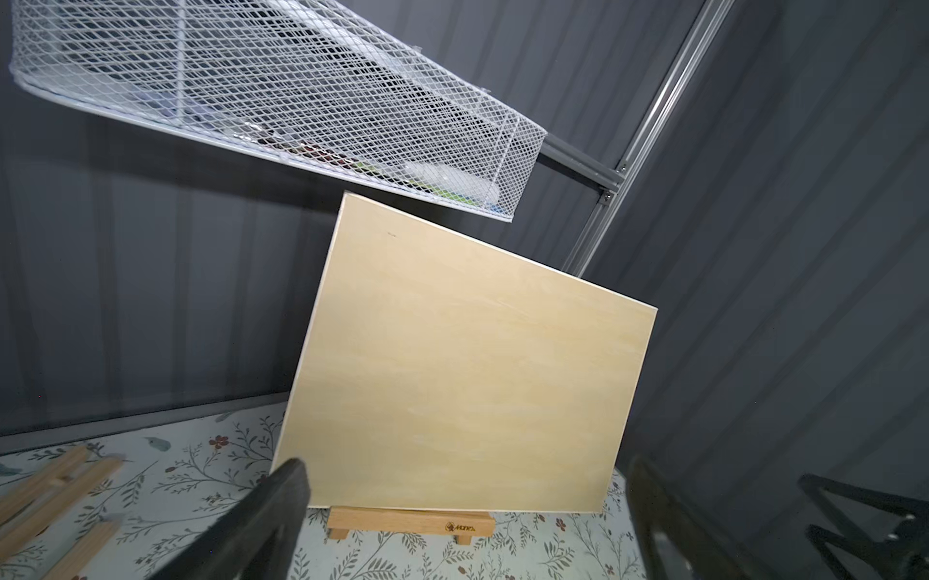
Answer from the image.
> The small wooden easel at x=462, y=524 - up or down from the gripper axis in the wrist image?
down
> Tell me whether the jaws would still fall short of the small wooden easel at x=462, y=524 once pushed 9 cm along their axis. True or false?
True.
